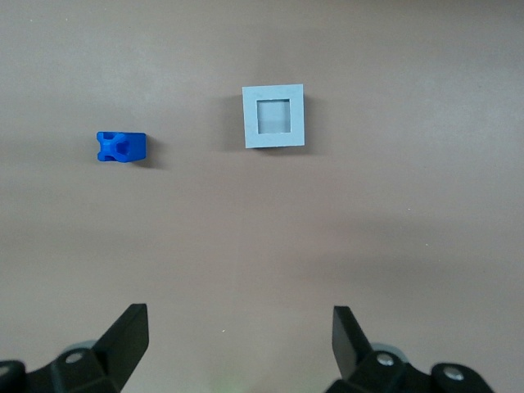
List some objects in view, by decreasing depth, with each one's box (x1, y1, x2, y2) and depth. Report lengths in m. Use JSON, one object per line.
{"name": "blue plastic block", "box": [242, 84, 305, 148], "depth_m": 0.485}
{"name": "blue plastic block", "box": [97, 131, 147, 162], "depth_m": 0.479}

